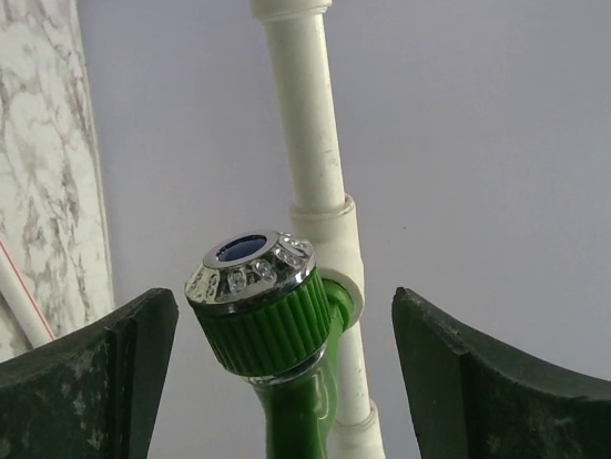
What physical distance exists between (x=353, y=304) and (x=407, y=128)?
549mm

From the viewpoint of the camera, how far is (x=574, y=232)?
0.66 m

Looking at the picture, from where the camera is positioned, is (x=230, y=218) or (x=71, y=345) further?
(x=230, y=218)

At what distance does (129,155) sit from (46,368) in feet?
2.38

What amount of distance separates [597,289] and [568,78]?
0.32 meters

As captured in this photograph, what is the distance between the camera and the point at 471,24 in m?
0.68

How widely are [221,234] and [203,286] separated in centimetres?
61.7

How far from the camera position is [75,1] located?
73.0 cm

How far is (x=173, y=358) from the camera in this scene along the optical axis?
28.49 inches

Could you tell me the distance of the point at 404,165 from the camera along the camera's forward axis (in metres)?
0.69

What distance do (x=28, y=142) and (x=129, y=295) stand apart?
29.1 cm

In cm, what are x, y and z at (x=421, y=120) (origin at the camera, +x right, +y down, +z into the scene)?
(18.3, -17.1, 68.7)

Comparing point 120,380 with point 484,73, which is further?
point 484,73

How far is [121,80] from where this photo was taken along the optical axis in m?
0.74

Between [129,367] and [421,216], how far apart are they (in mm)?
624

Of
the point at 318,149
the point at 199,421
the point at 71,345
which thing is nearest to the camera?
the point at 71,345

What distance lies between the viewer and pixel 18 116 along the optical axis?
0.55 metres

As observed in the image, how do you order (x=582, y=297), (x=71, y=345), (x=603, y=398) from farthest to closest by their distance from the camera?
(x=582, y=297) > (x=71, y=345) > (x=603, y=398)

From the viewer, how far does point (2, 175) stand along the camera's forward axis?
1.665 ft

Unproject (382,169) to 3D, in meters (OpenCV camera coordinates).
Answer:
(0.121, -0.095, 0.693)

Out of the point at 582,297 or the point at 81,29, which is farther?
the point at 81,29

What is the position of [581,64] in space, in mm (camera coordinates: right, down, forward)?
(418, -249, 661)

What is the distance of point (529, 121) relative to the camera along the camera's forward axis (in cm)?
66.9
